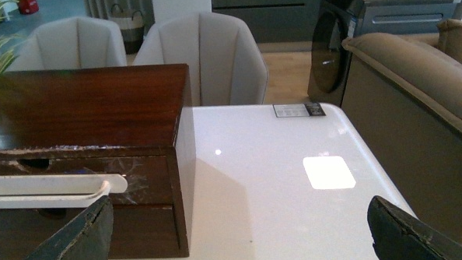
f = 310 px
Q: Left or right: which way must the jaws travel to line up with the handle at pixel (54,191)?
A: left
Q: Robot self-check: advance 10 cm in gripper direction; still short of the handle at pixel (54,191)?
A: Yes.
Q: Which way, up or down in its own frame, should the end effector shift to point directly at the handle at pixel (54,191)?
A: Down.
